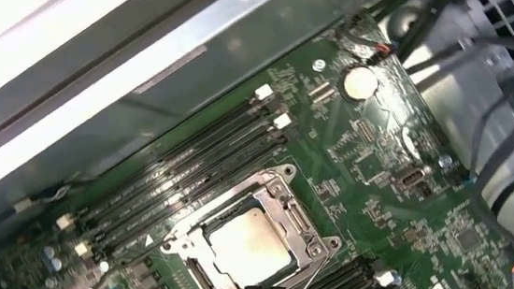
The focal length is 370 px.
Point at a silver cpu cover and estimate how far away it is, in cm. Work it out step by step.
Pixel: (252, 236)
Opposite edges: (194, 279), (304, 212)
Span in pixels = sqrt((304 - 194)**2 + (279 - 212)**2) = 129 px
Real span ~ 8.4 cm
Depth = focal length * real span / span in pixels = 370 * 8.4 / 129 = 24.1 cm
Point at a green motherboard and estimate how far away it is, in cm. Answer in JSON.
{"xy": [92, 277], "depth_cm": 24.9}
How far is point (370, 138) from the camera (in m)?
0.237
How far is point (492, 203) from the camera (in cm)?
24.5
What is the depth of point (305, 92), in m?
0.236
